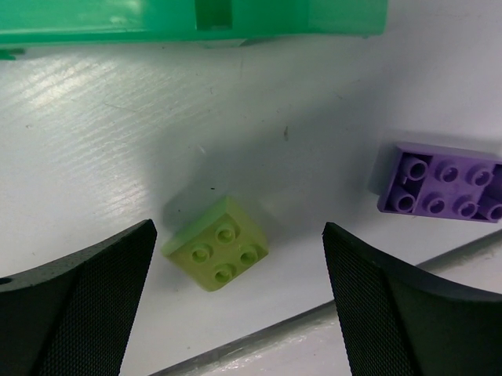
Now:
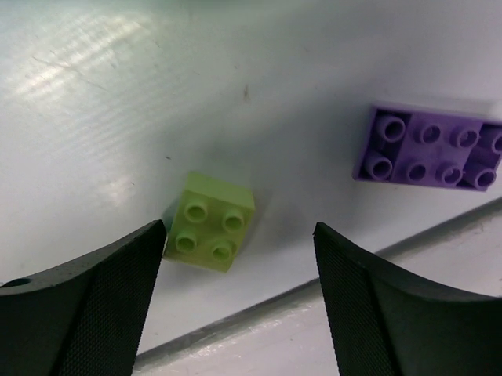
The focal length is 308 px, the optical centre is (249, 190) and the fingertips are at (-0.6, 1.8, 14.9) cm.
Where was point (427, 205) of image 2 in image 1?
[443, 233]
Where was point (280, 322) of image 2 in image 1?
[305, 338]
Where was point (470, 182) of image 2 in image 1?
[483, 215]
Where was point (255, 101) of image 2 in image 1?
[293, 140]
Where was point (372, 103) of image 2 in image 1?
[395, 144]
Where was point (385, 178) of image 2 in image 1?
[408, 211]
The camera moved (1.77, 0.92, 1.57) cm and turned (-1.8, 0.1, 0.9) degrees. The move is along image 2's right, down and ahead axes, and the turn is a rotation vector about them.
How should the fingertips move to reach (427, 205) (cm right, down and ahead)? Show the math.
Same point in image 1: (443, 233)
Lens distortion: small, but the parallax is too slight for a reliable depth
Depth by eye ≈ 15.8 cm
Right of the camera = (x - centre x) * depth / focal length = (427 - 249) * 15.8 / 308 = 9.1 cm
Down from the camera = (y - centre y) * depth / focal length = (205 - 190) * 15.8 / 308 = 0.8 cm
From the fingertips = (right, down, depth) - fingertips = (9.1, 0.8, 15.8) - (-0.6, 1.8, 14.9) = (9.7, -1.0, 0.9) cm
Between the fingers? no
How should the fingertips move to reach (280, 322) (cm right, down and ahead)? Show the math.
Same point in image 1: (305, 338)
Lens distortion: small
With the camera's turn undone = (305, 338) rotated by (1.8, -0.1, -0.9) degrees = (306, 325)
Shift in x = 306 - 280 = 26 px
Pixels from centre = 306 - 249 = 57 px
Depth = (focal length * move right - pixels from centre * move ahead) / shift = (308 * 1.77 - 57 * 1.57) / 26 = (545.16 - 89.49) / 26 = 455.67 / 26 = 17.5 cm
Right of the camera = (x - centre x) * depth / focal length = (280 - 249) * 17.5 / 308 = 1.8 cm
Down from the camera = (y - centre y) * depth / focal length = (322 - 190) * 17.5 / 308 = 7.5 cm
From the fingertips = (right, down, depth) - fingertips = (1.8, 7.5, 17.5) - (-0.6, 1.8, 14.9) = (2.4, 5.7, 2.6) cm
Between the fingers? no
